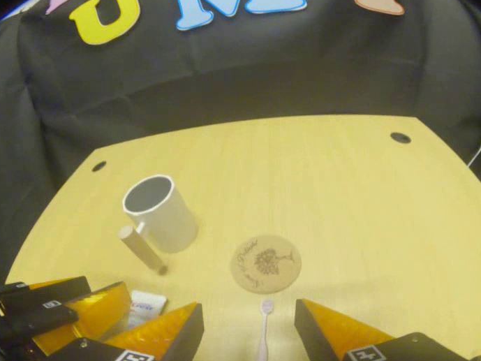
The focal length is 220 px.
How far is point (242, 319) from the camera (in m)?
0.219
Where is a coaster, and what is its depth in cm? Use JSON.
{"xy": [266, 262], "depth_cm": 26.8}
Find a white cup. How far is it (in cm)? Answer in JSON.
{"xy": [158, 211], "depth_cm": 24.2}
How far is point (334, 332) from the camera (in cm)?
9.5
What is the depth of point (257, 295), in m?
0.240
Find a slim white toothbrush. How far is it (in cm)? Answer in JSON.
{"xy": [266, 307], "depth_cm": 22.4}
